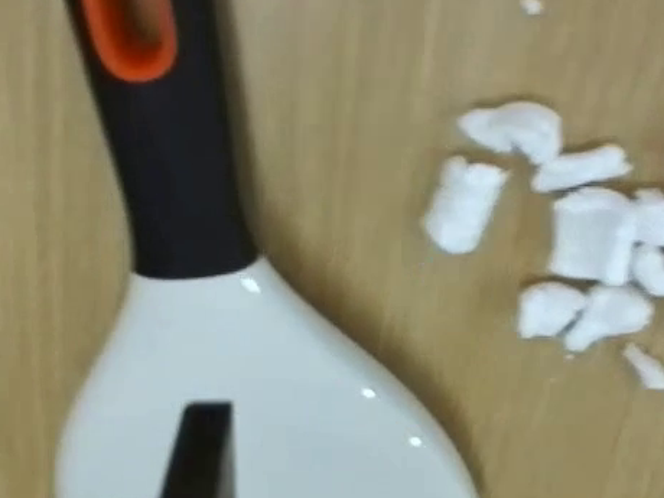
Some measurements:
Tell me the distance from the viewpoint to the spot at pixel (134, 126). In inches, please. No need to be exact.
That's 11 inches.

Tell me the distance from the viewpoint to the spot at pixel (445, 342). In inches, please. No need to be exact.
That's 13 inches.

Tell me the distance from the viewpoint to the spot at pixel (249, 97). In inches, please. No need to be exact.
That's 12 inches.

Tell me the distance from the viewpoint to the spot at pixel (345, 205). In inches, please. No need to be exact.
That's 12 inches.

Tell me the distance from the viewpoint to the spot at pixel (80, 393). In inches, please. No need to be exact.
That's 14 inches.

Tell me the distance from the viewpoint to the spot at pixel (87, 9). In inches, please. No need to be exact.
That's 10 inches.

